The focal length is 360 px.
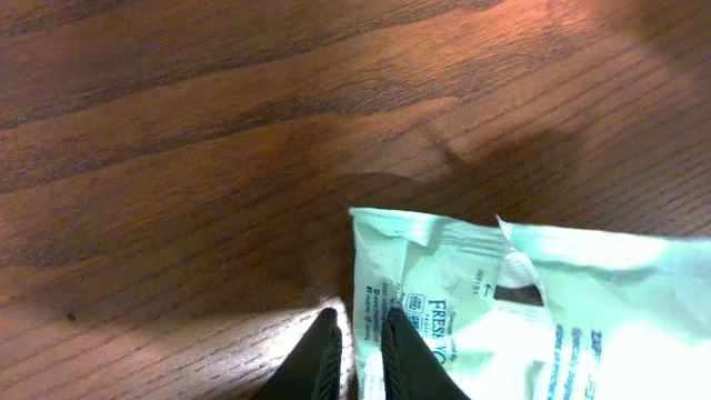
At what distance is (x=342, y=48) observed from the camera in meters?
0.092

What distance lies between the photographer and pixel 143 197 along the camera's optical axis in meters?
0.089

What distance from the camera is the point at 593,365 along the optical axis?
9.2 cm

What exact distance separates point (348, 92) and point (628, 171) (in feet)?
0.313

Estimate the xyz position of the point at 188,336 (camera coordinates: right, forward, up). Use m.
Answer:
(-0.047, 0.098, -0.037)

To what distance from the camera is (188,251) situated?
0.094 meters

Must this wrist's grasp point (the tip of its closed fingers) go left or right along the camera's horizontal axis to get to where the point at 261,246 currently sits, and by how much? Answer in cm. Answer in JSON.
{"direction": "left", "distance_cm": 2.5}

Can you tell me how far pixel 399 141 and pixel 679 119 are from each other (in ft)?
0.314

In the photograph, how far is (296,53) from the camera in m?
0.090

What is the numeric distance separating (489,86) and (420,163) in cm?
2.9

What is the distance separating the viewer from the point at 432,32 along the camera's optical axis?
9.5 cm

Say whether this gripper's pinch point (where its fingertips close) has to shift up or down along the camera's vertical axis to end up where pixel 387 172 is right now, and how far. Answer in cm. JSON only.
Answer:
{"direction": "up", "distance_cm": 4.1}

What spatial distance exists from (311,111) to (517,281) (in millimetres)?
70

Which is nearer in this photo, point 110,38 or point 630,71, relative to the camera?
point 110,38

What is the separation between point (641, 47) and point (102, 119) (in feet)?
0.495

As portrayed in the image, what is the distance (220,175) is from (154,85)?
0.026 meters

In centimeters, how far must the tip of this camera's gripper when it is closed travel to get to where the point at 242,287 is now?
3.2

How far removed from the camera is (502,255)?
98mm

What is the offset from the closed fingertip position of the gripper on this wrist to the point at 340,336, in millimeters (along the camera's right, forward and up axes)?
(-4, 9, -5)

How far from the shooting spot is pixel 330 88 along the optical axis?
9.3cm

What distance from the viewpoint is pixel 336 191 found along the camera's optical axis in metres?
0.099

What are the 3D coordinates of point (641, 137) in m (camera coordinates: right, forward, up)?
(0.091, 0.115, 0.020)

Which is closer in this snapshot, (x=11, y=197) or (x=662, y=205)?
(x=11, y=197)

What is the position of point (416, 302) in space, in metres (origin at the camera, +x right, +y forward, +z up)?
(0.015, 0.094, -0.027)

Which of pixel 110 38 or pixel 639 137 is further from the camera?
pixel 639 137
